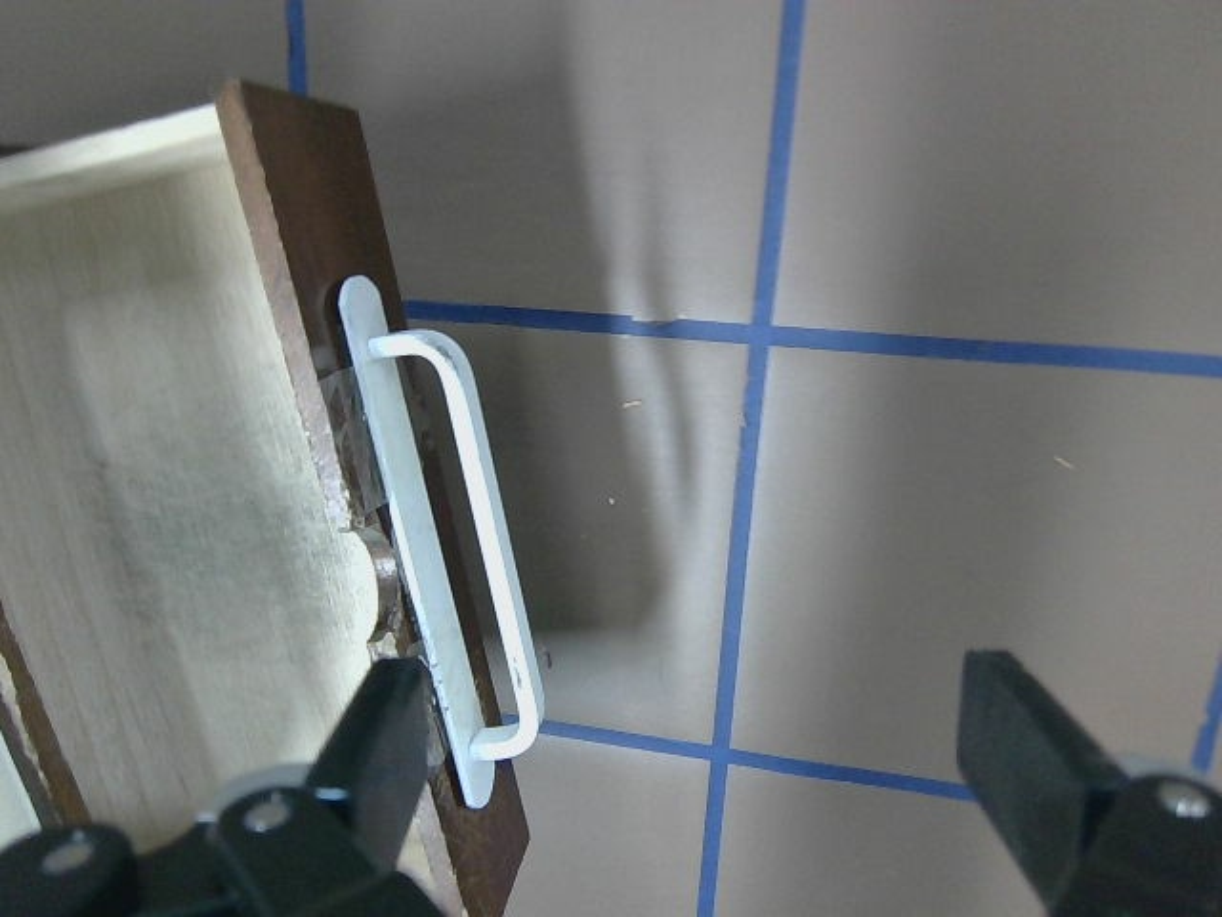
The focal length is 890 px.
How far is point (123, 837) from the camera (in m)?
0.097
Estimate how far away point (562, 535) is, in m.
0.474
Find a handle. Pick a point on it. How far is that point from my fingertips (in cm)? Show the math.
Where the fingertips would meet: pixel (690, 672), depth ≈ 15.9 cm
Handle: pixel (478, 744), depth ≈ 33.4 cm
Forward = object depth - fingertip depth = 33.4 - 15.9 = 17.5 cm
Right of the fingertips ≈ -6.7 cm
Down from the fingertips ≈ 7.0 cm
Straight-line distance = sqrt(forward^2 + right^2 + down^2) = sqrt(17.5^2 + (-6.7)^2 + 7.0^2) = 20.0 cm
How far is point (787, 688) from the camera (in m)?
0.473
